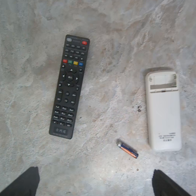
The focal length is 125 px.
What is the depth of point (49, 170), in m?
0.258
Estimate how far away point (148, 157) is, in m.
0.243
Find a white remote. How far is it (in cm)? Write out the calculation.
Location: (163, 116)
Opposite edges: (147, 111), (180, 109)
Size in the image = sqrt((180 - 147)**2 + (111 - 109)**2) = 33 px
True size ~ 5.6 cm
Distance = focal length * true size / size in the image = 125 * 5.6 / 33 = 21.2 cm
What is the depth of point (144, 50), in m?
0.236
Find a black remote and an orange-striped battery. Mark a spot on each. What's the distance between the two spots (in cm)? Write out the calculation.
Black remote: at (69, 86), depth ~ 23.1 cm
Orange-striped battery: at (127, 149), depth ~ 23.5 cm
Gap in the image plane ~ 15.4 cm
Depth gap = 23.5 - 23.1 = 0.4 cm
Straight-line distance = sqrt(gap in the image plane**2 + depth gap**2) = sqrt(15.4**2 + 0.4**2) = 15.4 cm
